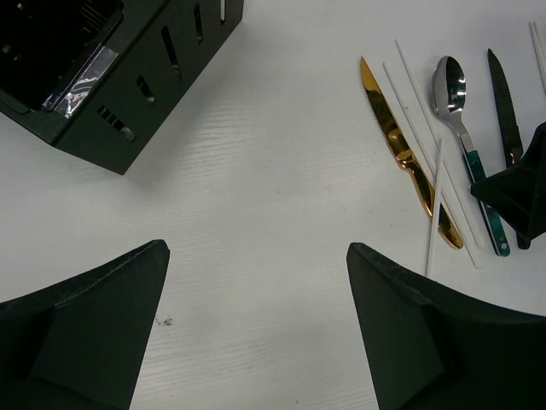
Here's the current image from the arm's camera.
Depth of the gold knife at pixel (397, 143) from the viewer? Roughly is fine. Don't use digits.
thirty-three centimetres
Measure the sideways offset of the gold knife at pixel (397, 143) from the jaws. Roughly is fine. Don't use digits.
thirteen centimetres right
How deep is the black knife at pixel (513, 145) relative to the fingertips, in the gripper's pointing direction? Roughly is fine. Don't use digits.
nineteen centimetres
Is the black knife at pixel (513, 145) found on the right side of the jaws from the camera's view? Write 1 for yes and 0 for no.
1
